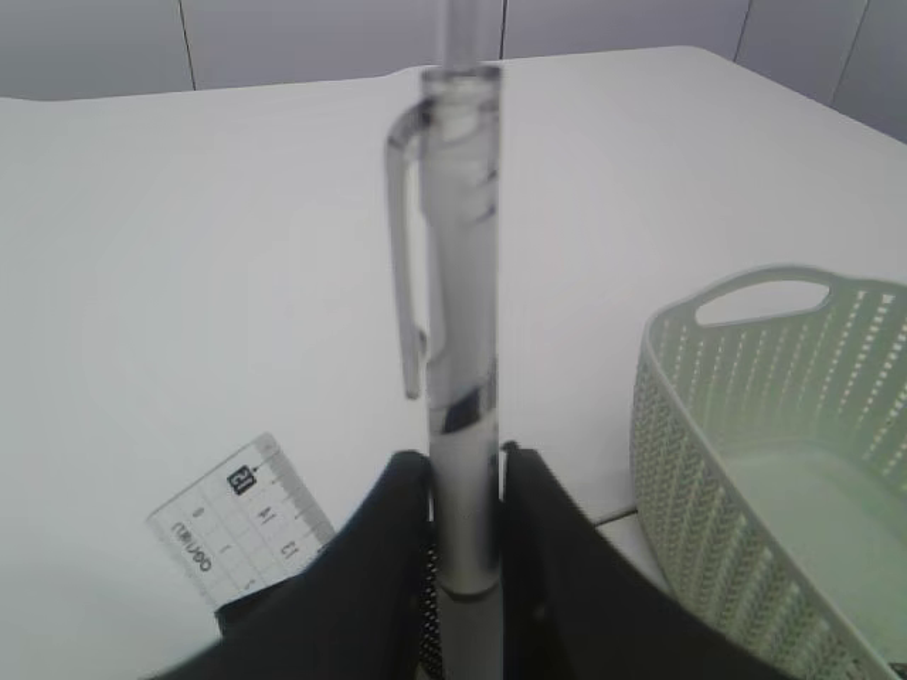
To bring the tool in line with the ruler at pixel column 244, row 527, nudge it left.
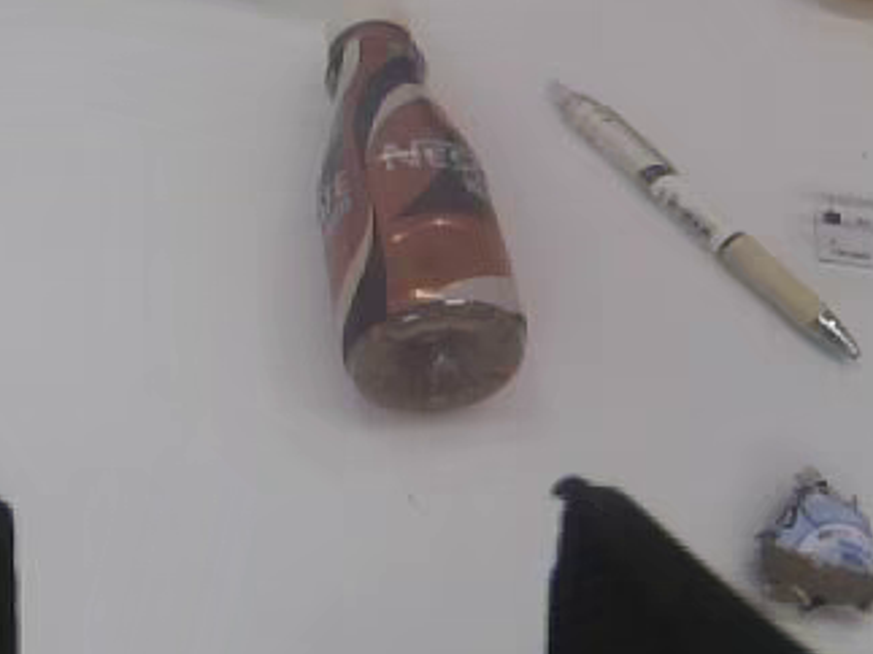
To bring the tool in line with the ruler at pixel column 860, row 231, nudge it right.
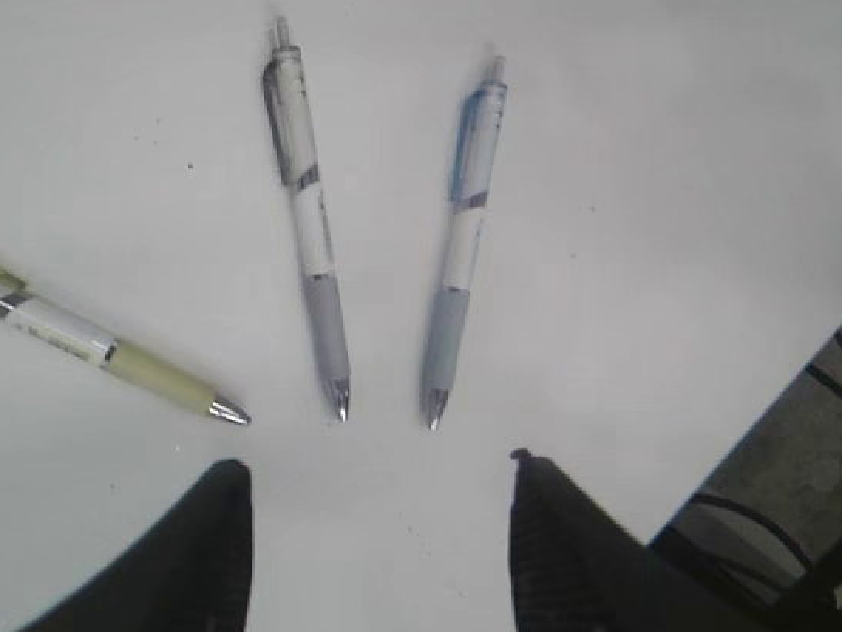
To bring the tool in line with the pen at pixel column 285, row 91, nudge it left.
